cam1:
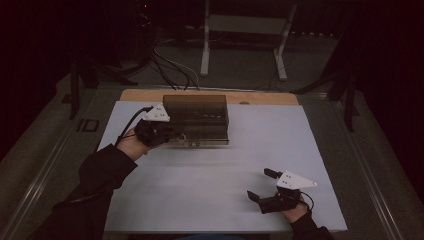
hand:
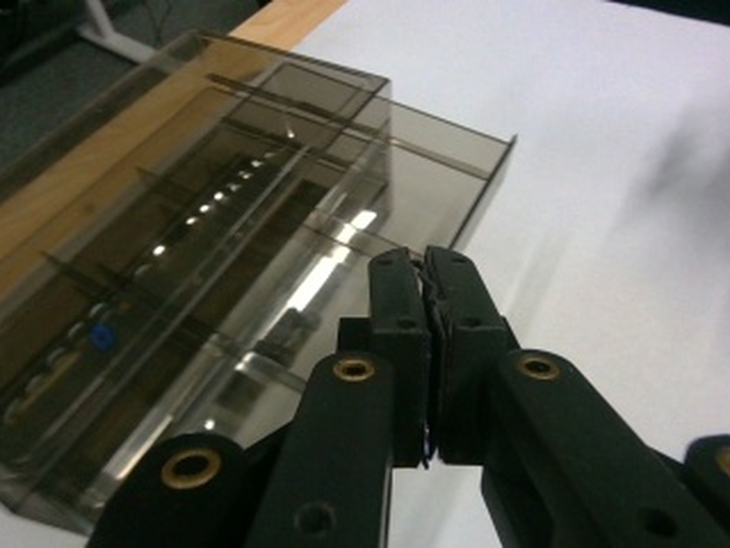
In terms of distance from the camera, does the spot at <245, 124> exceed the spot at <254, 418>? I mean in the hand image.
Yes.
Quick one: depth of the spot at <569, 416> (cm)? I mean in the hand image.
6.2
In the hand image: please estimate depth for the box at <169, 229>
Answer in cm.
29.8
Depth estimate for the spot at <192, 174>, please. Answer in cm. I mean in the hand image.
31.4
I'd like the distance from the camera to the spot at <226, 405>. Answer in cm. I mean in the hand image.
24.8
